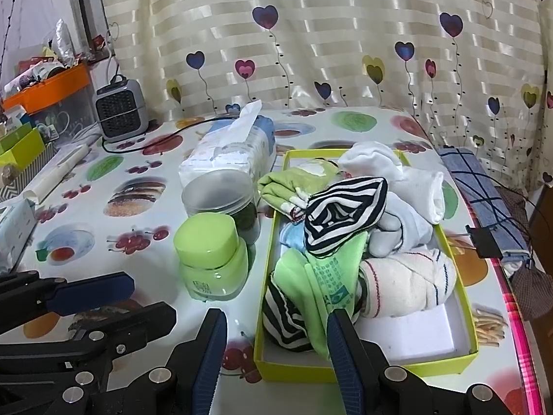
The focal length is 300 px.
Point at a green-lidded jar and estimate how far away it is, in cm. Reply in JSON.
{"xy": [209, 246], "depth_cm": 22.0}
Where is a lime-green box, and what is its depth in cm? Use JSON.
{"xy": [282, 369], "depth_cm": 17.9}
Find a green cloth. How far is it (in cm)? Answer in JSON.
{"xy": [288, 190], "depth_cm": 26.5}
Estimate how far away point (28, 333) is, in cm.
23.7
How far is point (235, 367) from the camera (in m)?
0.210
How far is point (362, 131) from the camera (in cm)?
47.6
